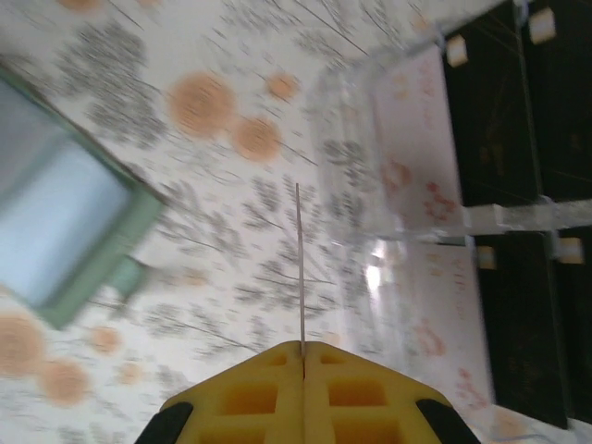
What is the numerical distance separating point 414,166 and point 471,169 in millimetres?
29

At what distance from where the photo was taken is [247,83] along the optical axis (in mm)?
233

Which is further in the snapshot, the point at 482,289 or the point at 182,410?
the point at 482,289

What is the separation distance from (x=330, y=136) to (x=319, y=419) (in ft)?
0.655

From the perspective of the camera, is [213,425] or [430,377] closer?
[213,425]

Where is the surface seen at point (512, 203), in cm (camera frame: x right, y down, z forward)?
(9.3, -0.8, 15.6)

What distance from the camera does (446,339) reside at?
0.644 feet

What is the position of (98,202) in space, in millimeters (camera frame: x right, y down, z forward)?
(-127, -12, 227)

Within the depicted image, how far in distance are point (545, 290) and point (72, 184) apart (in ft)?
0.862

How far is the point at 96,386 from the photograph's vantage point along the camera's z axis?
230 mm

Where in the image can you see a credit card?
(301,268)

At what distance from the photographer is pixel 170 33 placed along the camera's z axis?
230mm

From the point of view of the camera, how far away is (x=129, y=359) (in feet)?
0.757

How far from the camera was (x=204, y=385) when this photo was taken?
0.228 ft

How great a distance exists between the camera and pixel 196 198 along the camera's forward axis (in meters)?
0.232

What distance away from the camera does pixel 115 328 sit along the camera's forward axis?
9.06 inches

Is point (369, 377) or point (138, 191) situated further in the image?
point (138, 191)

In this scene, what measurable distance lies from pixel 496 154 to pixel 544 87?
0.099 ft
